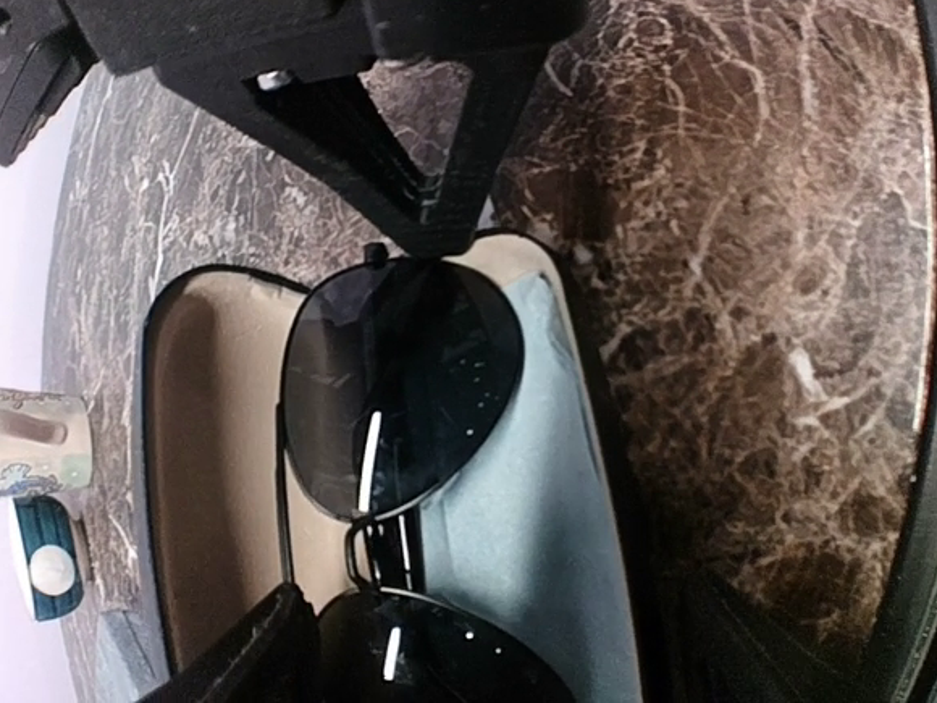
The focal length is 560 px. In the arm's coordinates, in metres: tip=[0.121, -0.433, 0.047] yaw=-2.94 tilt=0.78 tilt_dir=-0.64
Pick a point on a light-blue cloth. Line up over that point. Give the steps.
Light-blue cloth: at (521, 540)
Where the gripper would land: (549, 581)
Offset right in the image ≈ -0.006 m
Offset up in the image ≈ 0.008 m
Image right, in the arm's axes = (cos(yaw), sin(yaw)) = (cos(-2.94), sin(-2.94)) = (-0.980, -0.200)
Image up, in the arm's axes = (-sin(yaw), cos(yaw)) = (0.200, -0.980)
Move = offset right × image right + offset up × image up = -0.006 × (-0.980, -0.200) + 0.008 × (0.200, -0.980) = (0.007, -0.007) m
New position = tip + move = (0.121, -0.433) + (0.007, -0.007) = (0.128, -0.440) m
Length of the move = √(0.007² + (-0.007)²) = 0.010 m
Already lined up (within 0.02 m)? 0.010 < 0.02, so yes
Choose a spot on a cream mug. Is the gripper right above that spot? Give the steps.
Cream mug: at (36, 432)
Where the gripper would land: (549, 581)
Offset right in the image ≈ -0.387 m
Offset up in the image ≈ 0.006 m
Image right, in the arm's axes = (cos(yaw), sin(yaw)) = (cos(-2.94), sin(-2.94)) = (-0.980, -0.200)
Image up, in the arm's axes = (-sin(yaw), cos(yaw)) = (0.200, -0.980)
Move = offset right × image right + offset up × image up = -0.387 × (-0.980, -0.200) + 0.006 × (0.200, -0.980) = (0.380, 0.072) m
New position = tip + move = (0.121, -0.433) + (0.380, 0.072) = (0.501, -0.361) m
Length of the move = √(0.380² + 0.072²) = 0.387 m
Lined up (within 0.02 m)? 0.387 ≥ 0.02, so no
